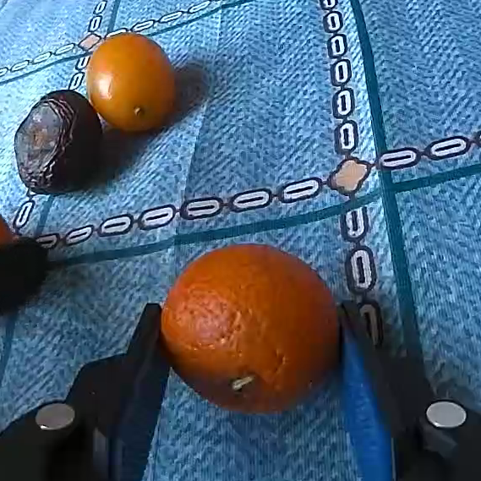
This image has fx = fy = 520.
Operator: If you cropped rows off the top of the photo one at a time, which of the small orange fruit at [248, 319] or the dark purple fruit at [60, 132] would disappear first?
Robot: The dark purple fruit
Operator: If two balls were rolled at equal speed straight from the camera, one to the small orange fruit at [248, 319] and one to the dark purple fruit at [60, 132], which object would be hit later, the dark purple fruit at [60, 132] or the small orange fruit at [248, 319]?
Robot: The dark purple fruit
Operator: After a horizontal flip of the picture, would the dark purple fruit at [60, 132] sit further to the left or right than the small orange fruit at [248, 319]?
Robot: Right
Operator: Applying a synthetic depth-of-field filter focused right near the lens, which would lose less detail, the small orange fruit at [248, 319] or the dark purple fruit at [60, 132]?
Robot: The small orange fruit
